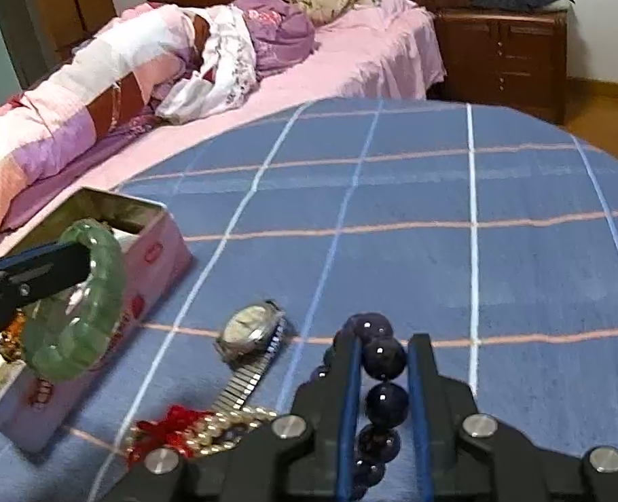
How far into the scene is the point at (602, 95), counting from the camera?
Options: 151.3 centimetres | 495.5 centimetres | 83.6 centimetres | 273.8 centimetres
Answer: 151.3 centimetres
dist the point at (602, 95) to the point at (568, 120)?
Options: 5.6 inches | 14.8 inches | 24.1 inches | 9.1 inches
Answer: 14.8 inches
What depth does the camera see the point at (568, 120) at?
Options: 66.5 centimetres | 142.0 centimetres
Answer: 142.0 centimetres
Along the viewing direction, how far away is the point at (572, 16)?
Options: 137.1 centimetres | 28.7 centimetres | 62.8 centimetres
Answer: 137.1 centimetres
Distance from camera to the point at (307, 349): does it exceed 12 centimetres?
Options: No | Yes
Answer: Yes
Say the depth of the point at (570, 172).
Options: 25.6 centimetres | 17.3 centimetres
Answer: 25.6 centimetres
